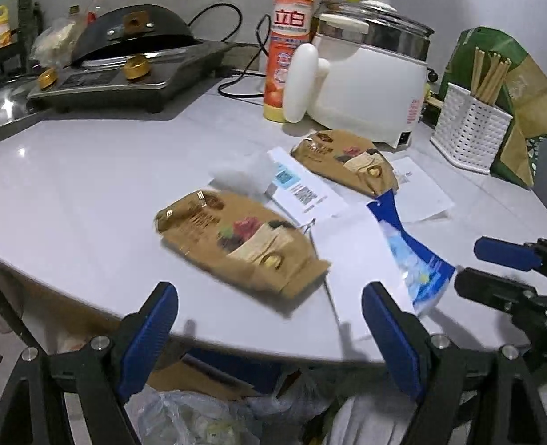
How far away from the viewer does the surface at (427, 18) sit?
47.4 centimeters.
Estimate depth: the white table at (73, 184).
23.3 centimeters.
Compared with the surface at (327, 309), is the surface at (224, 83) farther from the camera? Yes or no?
Yes.
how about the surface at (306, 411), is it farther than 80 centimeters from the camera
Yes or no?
No.
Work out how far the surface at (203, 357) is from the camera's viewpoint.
39.7 centimeters.
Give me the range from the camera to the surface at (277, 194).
24.2 centimeters.
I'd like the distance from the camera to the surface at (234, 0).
53.0 centimeters.
